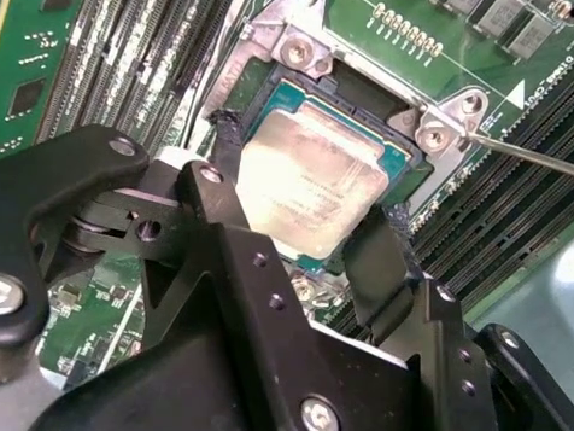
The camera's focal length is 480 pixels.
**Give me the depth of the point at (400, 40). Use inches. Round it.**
5 in

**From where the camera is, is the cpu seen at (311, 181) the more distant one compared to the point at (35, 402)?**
yep

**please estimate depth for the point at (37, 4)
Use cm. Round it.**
10 cm

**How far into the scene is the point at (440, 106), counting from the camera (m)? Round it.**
0.14 m

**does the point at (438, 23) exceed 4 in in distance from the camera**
yep

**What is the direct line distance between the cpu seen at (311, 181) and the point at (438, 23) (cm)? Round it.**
5 cm

